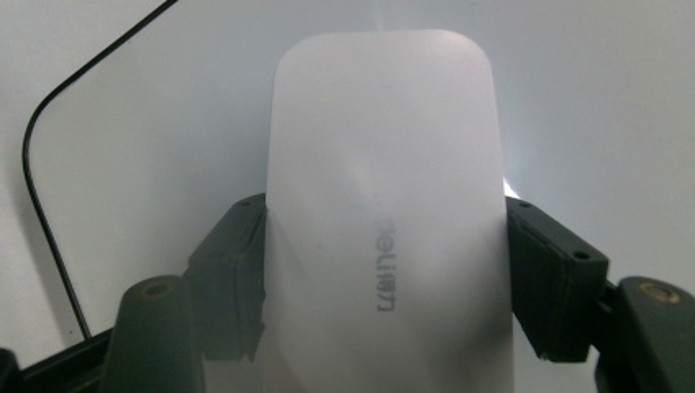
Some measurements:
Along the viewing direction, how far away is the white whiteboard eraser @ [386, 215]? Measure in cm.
The depth is 8.4 centimetres.

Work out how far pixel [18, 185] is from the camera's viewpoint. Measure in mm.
Roughly 177 millimetres.

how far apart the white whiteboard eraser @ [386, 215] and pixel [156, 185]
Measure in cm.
roughly 10.2 centimetres

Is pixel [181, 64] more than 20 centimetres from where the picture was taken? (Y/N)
N

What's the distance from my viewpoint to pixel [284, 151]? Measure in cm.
I'd say 8.9 centimetres.

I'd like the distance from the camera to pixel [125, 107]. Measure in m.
0.150 metres.

